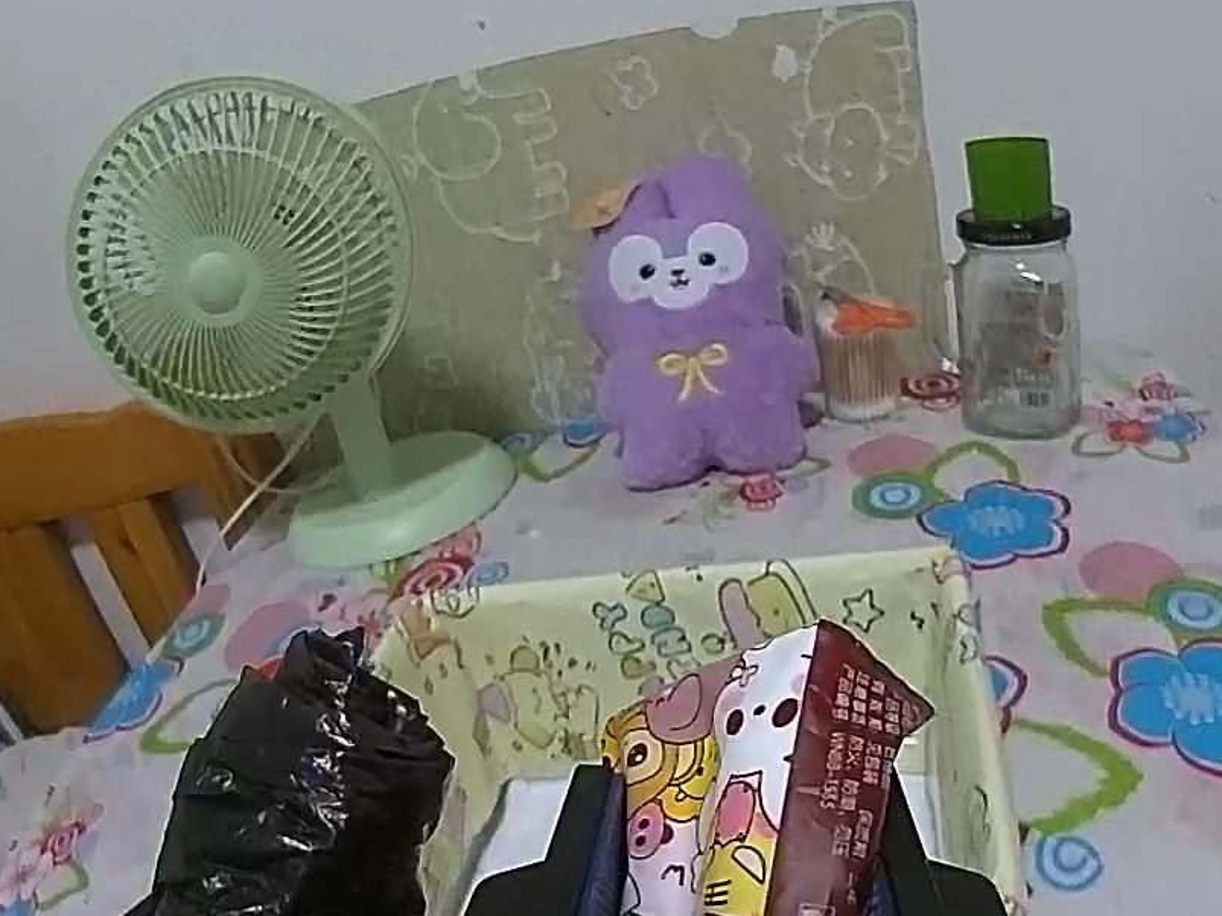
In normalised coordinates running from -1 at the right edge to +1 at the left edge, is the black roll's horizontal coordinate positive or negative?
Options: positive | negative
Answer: positive
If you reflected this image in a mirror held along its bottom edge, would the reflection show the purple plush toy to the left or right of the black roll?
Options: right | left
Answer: right
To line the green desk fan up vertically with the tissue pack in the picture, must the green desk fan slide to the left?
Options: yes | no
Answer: no
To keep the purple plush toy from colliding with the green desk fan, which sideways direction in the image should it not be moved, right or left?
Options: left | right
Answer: left
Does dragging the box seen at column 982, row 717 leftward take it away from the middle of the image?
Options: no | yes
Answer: no
